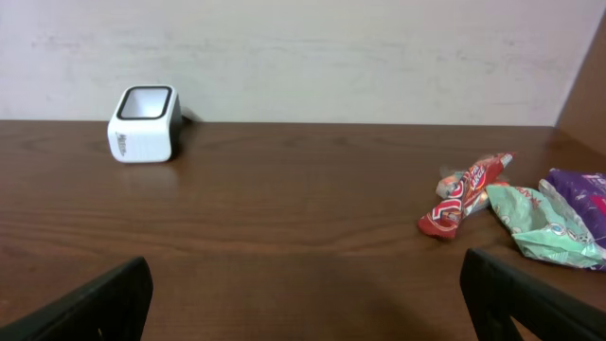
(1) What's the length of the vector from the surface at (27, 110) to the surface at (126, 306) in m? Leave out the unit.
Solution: 0.71
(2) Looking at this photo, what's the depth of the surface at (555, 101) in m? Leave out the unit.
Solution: 0.60
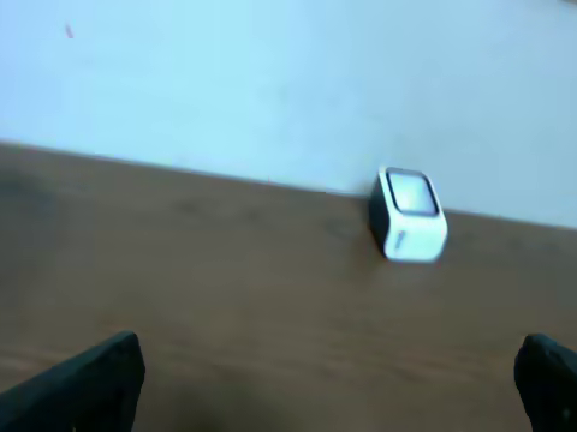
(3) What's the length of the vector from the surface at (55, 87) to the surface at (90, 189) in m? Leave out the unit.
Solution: 0.14
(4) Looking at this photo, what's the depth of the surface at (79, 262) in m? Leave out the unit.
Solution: 0.42
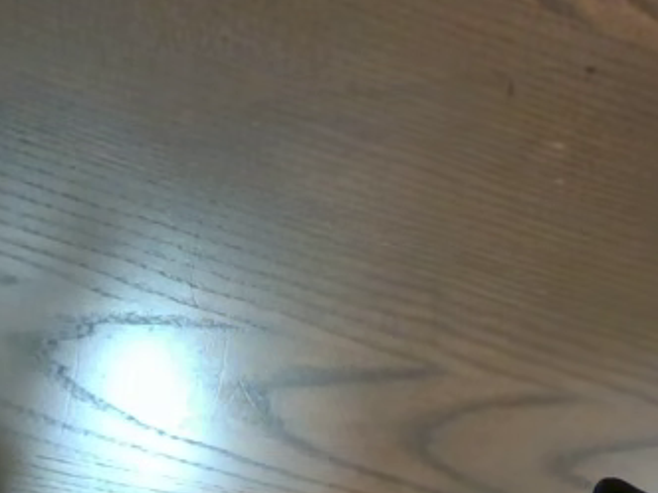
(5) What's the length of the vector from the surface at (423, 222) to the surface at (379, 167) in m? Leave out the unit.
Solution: 0.04
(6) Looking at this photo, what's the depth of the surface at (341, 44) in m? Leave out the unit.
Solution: 0.28
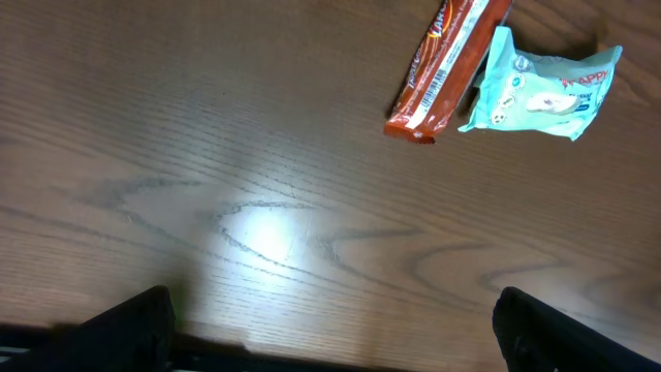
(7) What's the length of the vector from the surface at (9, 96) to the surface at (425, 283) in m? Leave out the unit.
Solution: 0.41
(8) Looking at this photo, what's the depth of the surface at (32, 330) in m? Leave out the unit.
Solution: 0.34
